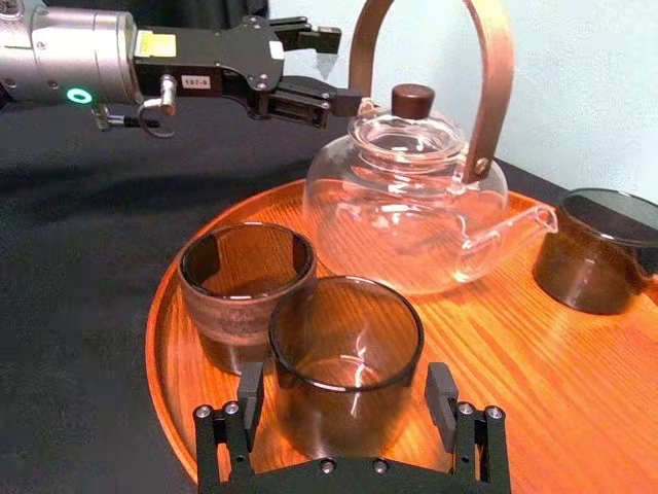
**Question:** What's the depth to the spot at (x=546, y=179)?
[1] 37 inches
[2] 17 inches
**Answer:** 2

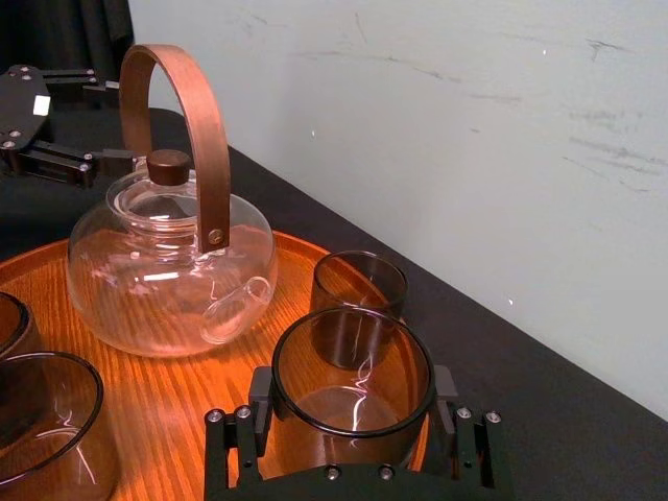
**Question:** What's the depth to the tray at (x=177, y=385)?
[1] 10 inches
[2] 16 inches
**Answer:** 1

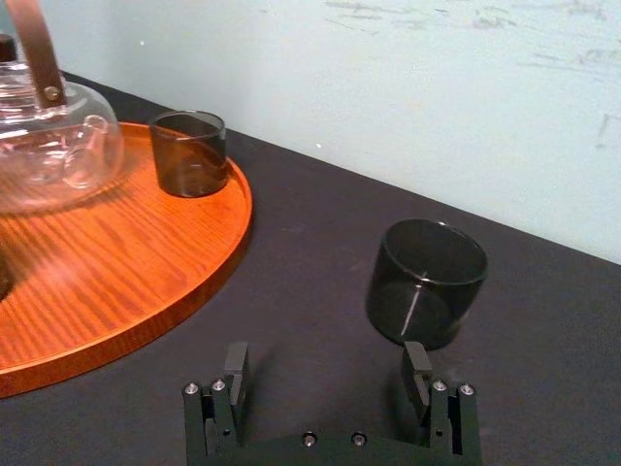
**Question:** What's the depth to the spot at (x=157, y=433)?
[1] 4 inches
[2] 30 inches
[3] 15 inches
[4] 7 inches
**Answer:** 4

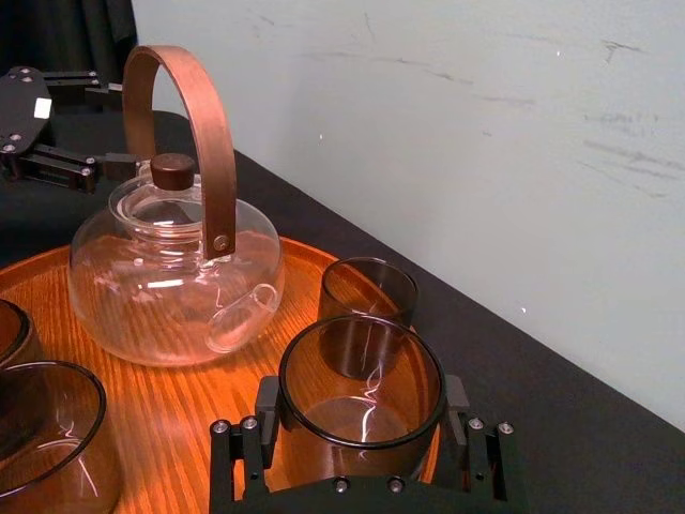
**Question:** What's the depth to the spot at (x=354, y=212)?
[1] 13 inches
[2] 5 inches
[3] 8 inches
[4] 20 inches
**Answer:** 4

